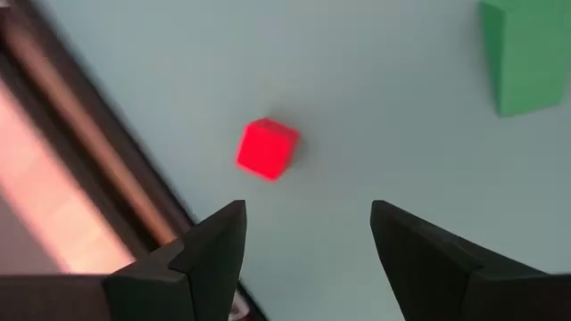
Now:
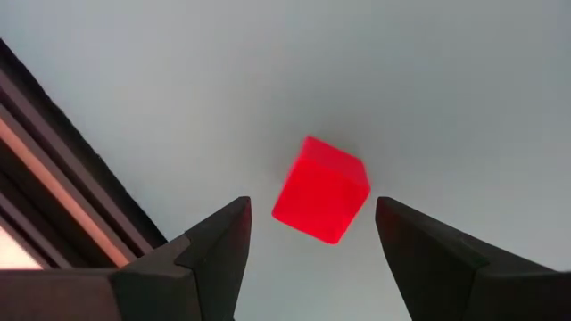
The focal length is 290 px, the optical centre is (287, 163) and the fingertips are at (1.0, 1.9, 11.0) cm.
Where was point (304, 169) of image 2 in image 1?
[257, 135]
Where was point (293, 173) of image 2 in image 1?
[249, 136]
